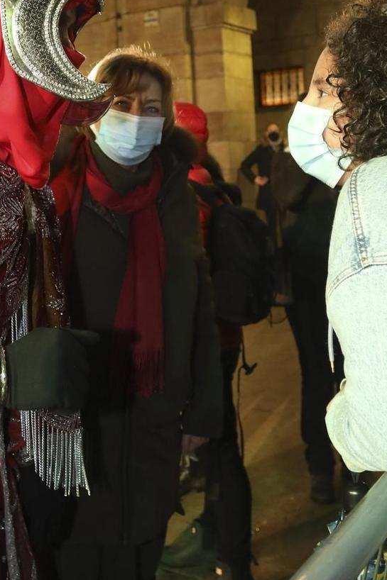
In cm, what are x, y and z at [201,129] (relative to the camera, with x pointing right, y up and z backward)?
(4, 82, -414)

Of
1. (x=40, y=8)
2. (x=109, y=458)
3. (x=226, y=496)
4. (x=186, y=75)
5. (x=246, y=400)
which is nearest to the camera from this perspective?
(x=40, y=8)

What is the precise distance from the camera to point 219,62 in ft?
33.4

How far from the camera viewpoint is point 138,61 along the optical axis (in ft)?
8.88

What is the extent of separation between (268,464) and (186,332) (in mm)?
2392

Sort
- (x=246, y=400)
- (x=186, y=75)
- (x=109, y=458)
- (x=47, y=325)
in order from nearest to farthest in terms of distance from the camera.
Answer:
1. (x=47, y=325)
2. (x=109, y=458)
3. (x=246, y=400)
4. (x=186, y=75)

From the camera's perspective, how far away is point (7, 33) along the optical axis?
1.57 m

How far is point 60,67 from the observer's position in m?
1.61

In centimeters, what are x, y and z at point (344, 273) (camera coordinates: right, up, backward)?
(27, 4, -151)

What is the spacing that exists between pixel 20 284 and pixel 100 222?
74 cm

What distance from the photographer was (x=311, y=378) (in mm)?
4482

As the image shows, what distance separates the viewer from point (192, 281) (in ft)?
8.87

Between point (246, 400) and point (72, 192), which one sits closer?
point (72, 192)

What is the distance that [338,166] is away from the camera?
200 cm

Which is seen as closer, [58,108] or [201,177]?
[58,108]

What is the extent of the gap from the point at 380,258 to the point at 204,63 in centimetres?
926

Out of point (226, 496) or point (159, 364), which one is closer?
point (159, 364)

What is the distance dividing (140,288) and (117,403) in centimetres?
35

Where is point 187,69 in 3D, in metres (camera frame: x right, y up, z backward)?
(-0.07, 2.82, -10.28)

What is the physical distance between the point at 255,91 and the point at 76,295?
10302 millimetres

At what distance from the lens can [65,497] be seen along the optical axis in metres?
2.27

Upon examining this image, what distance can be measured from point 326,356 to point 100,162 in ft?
7.89

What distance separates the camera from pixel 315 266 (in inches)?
177
